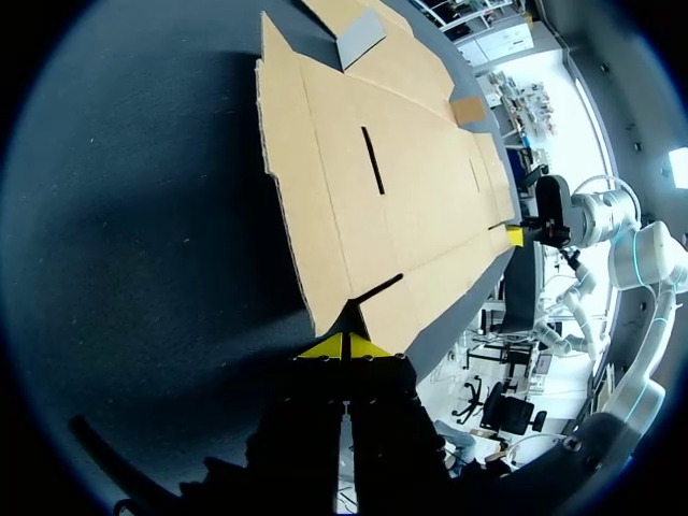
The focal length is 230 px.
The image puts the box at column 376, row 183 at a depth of 4.7 in.
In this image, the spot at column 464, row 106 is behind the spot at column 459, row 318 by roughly 1.3 in.
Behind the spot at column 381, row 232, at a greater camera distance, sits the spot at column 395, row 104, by 1.1 in.
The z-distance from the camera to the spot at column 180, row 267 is 2.5 in.
